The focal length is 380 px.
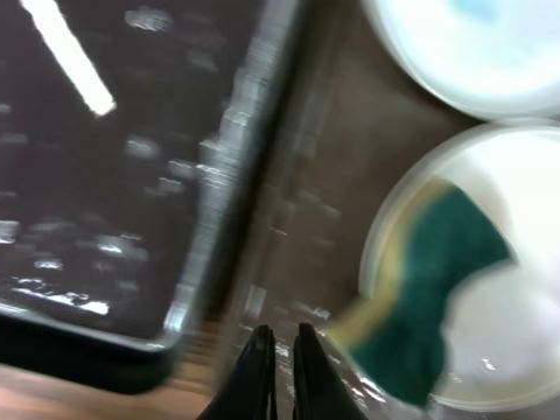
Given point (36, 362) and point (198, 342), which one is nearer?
point (36, 362)

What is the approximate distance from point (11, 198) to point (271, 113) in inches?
6.10

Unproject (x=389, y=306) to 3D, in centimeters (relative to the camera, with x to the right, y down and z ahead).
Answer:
(6.5, 5.7, 22.2)

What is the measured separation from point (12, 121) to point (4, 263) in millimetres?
83

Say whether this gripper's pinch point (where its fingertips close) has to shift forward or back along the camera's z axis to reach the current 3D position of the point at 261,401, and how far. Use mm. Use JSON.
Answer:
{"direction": "back", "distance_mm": 34}

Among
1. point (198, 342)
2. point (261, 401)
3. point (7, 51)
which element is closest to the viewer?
point (261, 401)

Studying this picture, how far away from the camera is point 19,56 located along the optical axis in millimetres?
200

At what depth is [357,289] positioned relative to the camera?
246 mm

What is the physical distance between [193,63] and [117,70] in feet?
0.133

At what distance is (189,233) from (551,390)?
0.284 metres

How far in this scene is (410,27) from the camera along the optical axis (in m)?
0.211

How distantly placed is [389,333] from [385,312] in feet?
0.039

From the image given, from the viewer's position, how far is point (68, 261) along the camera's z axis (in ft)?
0.739

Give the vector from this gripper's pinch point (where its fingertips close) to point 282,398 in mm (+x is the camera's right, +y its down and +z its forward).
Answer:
(1, 95, 163)

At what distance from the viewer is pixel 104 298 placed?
0.232 metres

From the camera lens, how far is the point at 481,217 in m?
0.226

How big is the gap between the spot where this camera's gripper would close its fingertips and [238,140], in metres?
0.142

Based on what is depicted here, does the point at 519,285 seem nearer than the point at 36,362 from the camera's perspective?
No

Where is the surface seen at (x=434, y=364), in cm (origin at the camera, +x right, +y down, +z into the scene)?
(9.4, 9.4, 22.7)

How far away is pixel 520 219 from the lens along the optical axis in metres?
0.239

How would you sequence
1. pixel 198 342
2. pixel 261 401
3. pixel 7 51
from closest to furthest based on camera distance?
1. pixel 261 401
2. pixel 7 51
3. pixel 198 342

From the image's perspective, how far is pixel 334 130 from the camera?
22.2 centimetres

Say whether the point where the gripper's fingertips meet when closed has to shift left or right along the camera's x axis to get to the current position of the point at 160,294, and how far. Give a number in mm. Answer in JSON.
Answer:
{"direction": "left", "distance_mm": 74}

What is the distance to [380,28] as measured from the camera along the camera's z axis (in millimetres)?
211

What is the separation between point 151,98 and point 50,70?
0.175 ft

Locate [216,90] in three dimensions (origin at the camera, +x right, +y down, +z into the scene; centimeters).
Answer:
(-3.5, -6.6, 20.9)

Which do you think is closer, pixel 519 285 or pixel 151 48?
pixel 151 48
